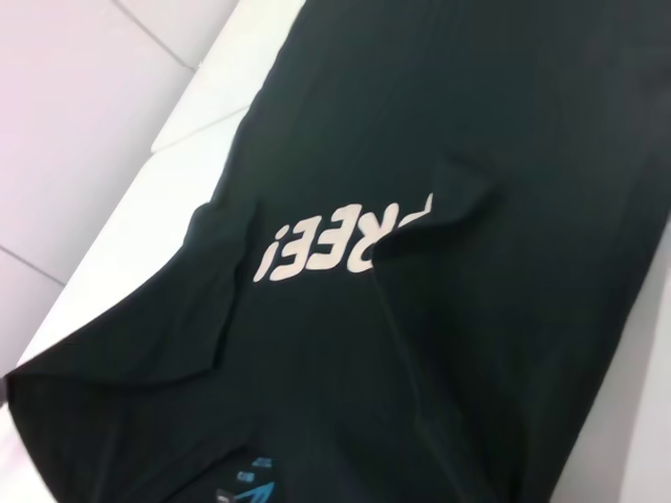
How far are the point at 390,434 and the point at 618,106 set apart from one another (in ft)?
0.653

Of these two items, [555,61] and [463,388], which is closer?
[463,388]

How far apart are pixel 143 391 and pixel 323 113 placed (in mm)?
282

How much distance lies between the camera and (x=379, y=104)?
510 mm

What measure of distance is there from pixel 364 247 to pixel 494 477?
0.182 m

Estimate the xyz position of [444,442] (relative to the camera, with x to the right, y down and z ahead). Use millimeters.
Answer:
(43, 80, 271)

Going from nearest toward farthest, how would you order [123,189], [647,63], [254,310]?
[647,63] → [254,310] → [123,189]

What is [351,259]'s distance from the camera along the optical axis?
406mm

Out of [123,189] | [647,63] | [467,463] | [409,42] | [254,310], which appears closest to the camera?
[467,463]

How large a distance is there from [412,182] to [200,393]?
0.202 m

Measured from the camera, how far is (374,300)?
0.364 m

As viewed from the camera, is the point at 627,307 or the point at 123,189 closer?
the point at 627,307

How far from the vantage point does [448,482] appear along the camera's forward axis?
0.263 m

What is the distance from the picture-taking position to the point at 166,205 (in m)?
0.751

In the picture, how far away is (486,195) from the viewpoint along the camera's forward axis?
1.147 feet

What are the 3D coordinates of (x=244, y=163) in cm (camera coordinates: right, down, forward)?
(-9.7, -9.0, 63.7)

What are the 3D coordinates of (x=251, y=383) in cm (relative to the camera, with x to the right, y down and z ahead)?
(-5.7, 8.2, 40.1)

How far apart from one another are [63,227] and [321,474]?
731 millimetres

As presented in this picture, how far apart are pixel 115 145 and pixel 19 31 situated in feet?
0.638

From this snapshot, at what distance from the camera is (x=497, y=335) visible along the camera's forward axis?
29.3cm

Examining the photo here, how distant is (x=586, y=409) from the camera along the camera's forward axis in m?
0.250

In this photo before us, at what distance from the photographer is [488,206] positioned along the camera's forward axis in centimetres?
34.5
